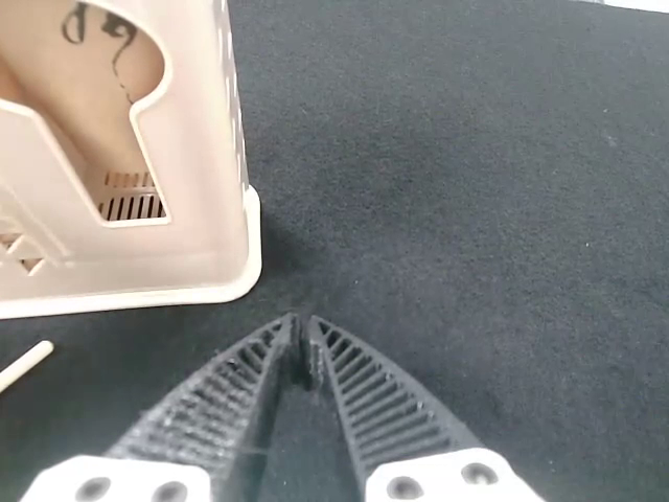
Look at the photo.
Is it the spot at column 591, row 74 or the spot at column 313, row 160 that's closer to the camera?
Answer: spot at column 313, row 160
Of the two, the spot at column 517, row 383 and the spot at column 587, row 219, which one is farther back?
Answer: spot at column 587, row 219
Let me know the depth of the spot at column 82, row 313. I need it in mm.
Answer: 198
